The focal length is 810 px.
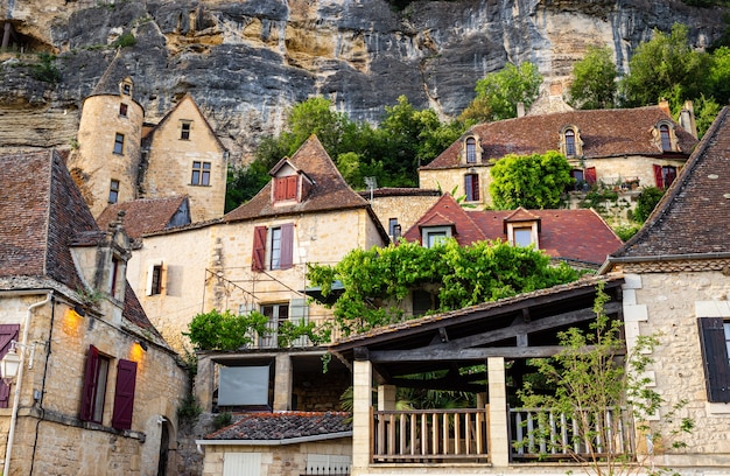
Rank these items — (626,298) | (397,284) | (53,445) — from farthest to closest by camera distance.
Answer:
1. (397,284)
2. (53,445)
3. (626,298)

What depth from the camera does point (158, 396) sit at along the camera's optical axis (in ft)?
62.8

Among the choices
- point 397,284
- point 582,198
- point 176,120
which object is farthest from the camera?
point 176,120

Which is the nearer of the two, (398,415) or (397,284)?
(398,415)

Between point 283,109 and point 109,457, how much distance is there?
105 feet

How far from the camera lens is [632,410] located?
33.8 ft

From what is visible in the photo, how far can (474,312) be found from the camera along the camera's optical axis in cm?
1186

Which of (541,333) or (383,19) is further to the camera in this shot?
(383,19)

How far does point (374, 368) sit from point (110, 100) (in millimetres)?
29715

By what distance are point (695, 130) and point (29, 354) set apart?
3318cm

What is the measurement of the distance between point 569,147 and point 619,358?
24776 mm

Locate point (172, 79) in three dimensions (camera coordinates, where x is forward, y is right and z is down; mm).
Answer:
(46281, -11048, -9046)

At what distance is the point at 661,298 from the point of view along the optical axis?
11719 millimetres

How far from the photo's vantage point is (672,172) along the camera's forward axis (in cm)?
3447

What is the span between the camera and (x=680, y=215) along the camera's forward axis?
12547mm

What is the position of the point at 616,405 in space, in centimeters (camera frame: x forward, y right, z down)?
(1012, 314, 209)

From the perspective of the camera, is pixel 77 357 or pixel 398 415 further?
pixel 77 357

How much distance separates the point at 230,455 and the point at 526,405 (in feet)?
21.2

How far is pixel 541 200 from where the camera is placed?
32.8m

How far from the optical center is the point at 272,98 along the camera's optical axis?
4662cm

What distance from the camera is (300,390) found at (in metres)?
22.8

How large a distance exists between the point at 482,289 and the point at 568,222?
26.2 feet

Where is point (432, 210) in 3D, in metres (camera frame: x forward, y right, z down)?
(24.22, 2.01, -0.82)
